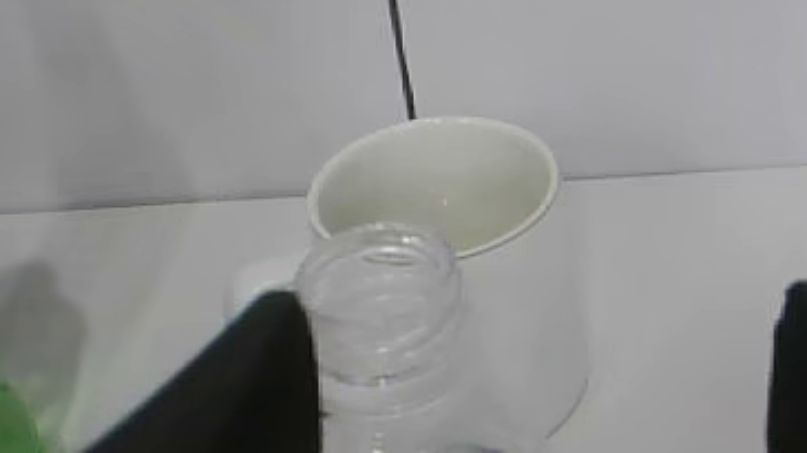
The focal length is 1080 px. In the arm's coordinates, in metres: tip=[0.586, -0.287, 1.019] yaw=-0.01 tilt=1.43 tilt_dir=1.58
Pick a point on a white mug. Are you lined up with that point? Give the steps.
White mug: pixel (476, 182)
Going straight down, the gripper lands: below the image
Offset right in the image ≈ -0.038 m
Offset up in the image ≈ 0.227 m
Image right, in the arm's axes = (cos(yaw), sin(yaw)) = (cos(-0.01), sin(-0.01)) = (1.000, -0.010)
Image up, in the arm's axes = (-sin(yaw), cos(yaw)) = (0.010, 1.000)
Move = offset right × image right + offset up × image up = -0.038 × (1.000, -0.010) + 0.227 × (0.010, 1.000) = (-0.036, 0.227) m
New position = tip + move = (0.586, -0.287) + (-0.036, 0.227) = (0.550, -0.060) m
Length of the move = √((-0.036)² + 0.227²) = 0.230 m
Lined up (within 0.02 m)? 0.230 ≥ 0.02, so no
